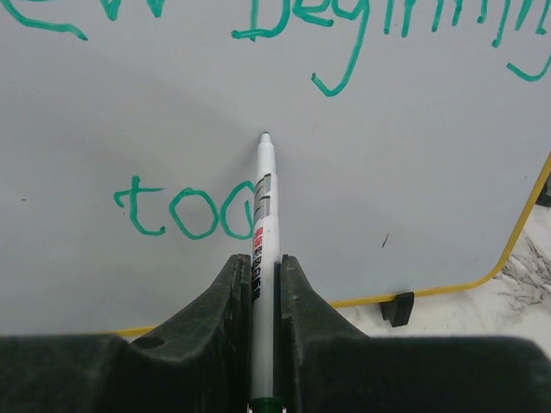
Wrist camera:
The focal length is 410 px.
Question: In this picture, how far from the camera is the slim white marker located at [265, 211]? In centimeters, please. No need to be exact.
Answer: 16 centimeters

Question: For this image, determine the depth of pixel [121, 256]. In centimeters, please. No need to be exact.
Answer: 22 centimeters

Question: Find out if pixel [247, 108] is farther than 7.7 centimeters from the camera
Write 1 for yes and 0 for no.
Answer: 1

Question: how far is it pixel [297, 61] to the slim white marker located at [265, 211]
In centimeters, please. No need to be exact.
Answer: 7 centimeters

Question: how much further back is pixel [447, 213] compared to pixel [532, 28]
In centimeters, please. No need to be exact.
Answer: 6 centimeters

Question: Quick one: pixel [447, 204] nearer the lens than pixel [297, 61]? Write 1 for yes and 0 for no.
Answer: 0

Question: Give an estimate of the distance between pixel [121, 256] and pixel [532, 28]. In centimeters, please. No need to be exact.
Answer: 24 centimeters

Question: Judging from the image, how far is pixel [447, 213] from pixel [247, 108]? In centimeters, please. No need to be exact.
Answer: 14 centimeters

